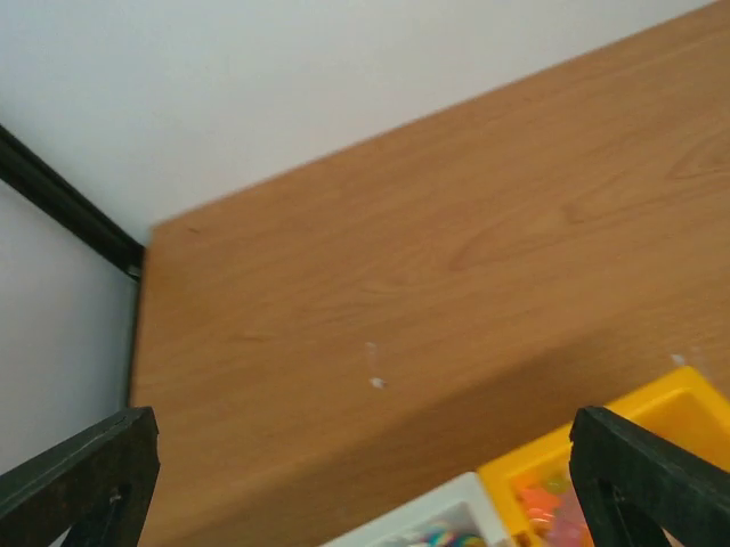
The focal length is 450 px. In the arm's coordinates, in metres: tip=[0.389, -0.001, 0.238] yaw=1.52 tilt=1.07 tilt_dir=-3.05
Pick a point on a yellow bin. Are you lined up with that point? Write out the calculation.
Yellow bin: pixel (678, 407)
Spot straight below the gripper: (450, 526)
Offset right in the image ≈ 0.122 m
Offset up in the image ≈ 0.049 m
Image right, in the arm's axes = (cos(yaw), sin(yaw)) = (cos(1.52), sin(1.52)) = (0.051, 0.999)
Image up, in the arm's axes = (-sin(yaw), cos(yaw)) = (-0.999, 0.051)
Move = offset right × image right + offset up × image up = 0.122 × (0.051, 0.999) + 0.049 × (-0.999, 0.051) = (-0.043, 0.124) m
New position = tip + move = (0.389, -0.001) + (-0.043, 0.124) = (0.346, 0.123) m
Length of the move = √((-0.043)² + 0.124²) = 0.131 m
Lined up (within 0.02 m)? 0.131 ≥ 0.02, so no
